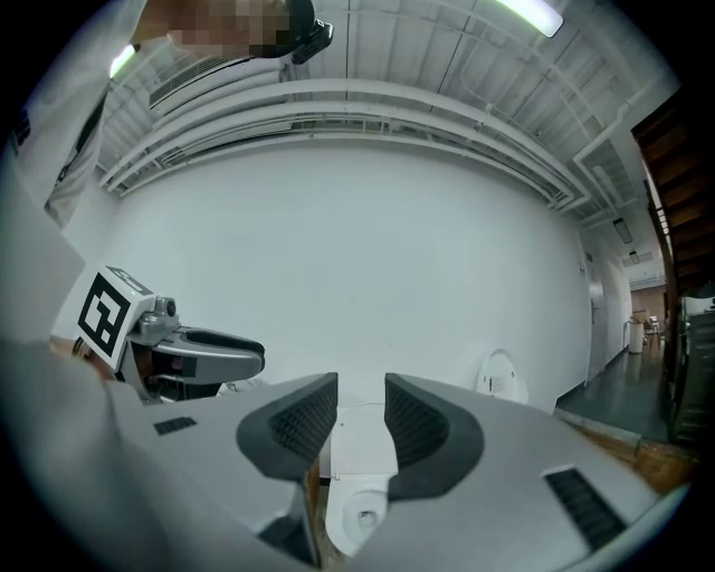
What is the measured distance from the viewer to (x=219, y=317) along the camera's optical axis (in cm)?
87.2

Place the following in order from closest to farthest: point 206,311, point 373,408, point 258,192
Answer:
point 373,408 < point 206,311 < point 258,192

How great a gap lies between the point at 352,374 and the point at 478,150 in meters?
2.000

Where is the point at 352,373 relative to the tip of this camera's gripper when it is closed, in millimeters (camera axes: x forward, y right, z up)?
(766, -30, -412)

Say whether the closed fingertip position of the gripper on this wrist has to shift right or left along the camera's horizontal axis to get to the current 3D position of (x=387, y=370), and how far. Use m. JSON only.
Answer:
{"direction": "right", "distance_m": 0.164}

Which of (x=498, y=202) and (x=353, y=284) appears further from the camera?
(x=498, y=202)

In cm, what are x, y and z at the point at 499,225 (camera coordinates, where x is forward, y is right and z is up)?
(109.9, 116.0, 53.4)

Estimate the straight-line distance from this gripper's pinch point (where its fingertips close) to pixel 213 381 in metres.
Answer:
0.117

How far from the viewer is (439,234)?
40.99 inches

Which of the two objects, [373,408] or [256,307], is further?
[256,307]

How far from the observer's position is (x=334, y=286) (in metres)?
0.946

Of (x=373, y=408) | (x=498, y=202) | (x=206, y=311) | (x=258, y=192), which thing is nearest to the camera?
(x=373, y=408)

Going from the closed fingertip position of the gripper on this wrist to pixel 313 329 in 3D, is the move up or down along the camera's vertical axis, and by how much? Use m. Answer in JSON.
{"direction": "down", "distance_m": 0.165}

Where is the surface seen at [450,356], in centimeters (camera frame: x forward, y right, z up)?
(91.7, 56.1, -41.2)

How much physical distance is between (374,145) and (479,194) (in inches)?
38.39

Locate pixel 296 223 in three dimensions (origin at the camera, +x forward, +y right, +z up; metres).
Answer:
(0.997, -0.399, 0.420)

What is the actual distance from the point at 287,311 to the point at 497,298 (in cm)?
139.0

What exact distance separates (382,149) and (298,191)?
78.4 centimetres

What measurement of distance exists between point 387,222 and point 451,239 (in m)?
0.463

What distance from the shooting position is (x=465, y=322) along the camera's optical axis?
95.5 cm

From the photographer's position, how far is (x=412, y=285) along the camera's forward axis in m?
0.974

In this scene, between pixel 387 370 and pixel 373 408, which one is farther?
pixel 387 370

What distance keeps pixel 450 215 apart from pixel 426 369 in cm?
106.0

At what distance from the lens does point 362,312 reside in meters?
0.932

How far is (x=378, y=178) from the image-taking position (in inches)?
42.79

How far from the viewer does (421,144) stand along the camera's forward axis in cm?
101.7

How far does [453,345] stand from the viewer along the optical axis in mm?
928
